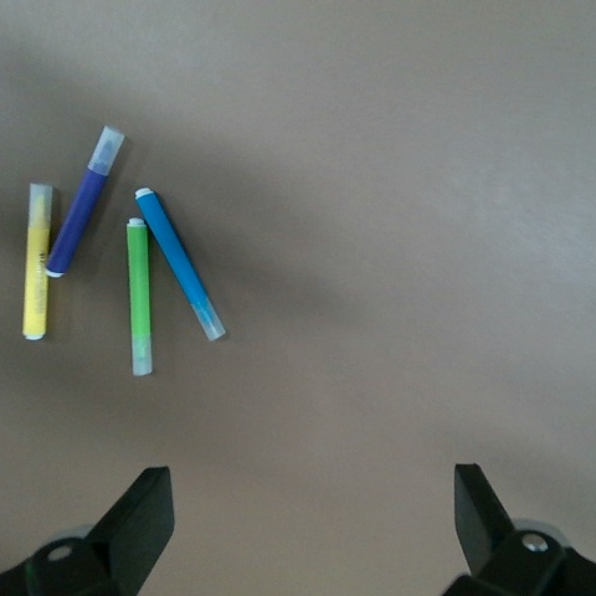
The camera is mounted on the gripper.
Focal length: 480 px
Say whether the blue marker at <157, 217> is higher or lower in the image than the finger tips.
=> Higher.
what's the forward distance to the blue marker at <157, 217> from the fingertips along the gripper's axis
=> 21.7 centimeters.
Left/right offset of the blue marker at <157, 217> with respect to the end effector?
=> 13.2 centimeters left.
